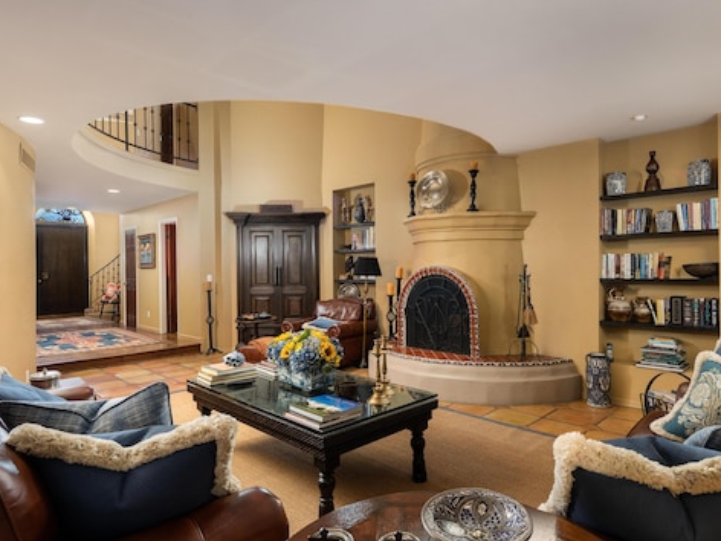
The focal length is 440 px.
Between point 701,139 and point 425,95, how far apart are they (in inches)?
104

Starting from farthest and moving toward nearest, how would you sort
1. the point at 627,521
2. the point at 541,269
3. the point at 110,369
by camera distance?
the point at 110,369 → the point at 541,269 → the point at 627,521

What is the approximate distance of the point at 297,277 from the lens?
6.98 meters

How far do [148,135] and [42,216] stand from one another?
207 inches

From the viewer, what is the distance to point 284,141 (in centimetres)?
709

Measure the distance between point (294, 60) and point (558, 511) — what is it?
257 cm

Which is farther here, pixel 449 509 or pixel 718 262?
pixel 718 262

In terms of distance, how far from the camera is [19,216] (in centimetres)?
423

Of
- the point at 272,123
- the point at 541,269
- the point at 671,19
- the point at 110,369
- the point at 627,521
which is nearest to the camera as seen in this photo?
the point at 627,521

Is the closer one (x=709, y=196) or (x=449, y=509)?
(x=449, y=509)

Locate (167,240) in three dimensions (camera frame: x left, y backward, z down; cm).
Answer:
(348, -823, -54)

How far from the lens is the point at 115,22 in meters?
2.24

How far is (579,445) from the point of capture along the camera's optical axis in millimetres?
1145

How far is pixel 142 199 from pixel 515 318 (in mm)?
6241

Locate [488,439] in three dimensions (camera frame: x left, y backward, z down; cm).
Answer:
(-97, -332, 127)

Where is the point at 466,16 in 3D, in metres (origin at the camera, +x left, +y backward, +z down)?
(-0.53, -2.16, -1.26)

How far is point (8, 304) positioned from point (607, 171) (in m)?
5.69

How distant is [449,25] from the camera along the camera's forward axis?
2.25 meters

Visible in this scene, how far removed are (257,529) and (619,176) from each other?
14.1ft

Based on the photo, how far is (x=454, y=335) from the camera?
15.6 ft

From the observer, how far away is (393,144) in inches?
243

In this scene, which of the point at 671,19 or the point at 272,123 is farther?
the point at 272,123

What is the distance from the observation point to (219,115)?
7.07 m
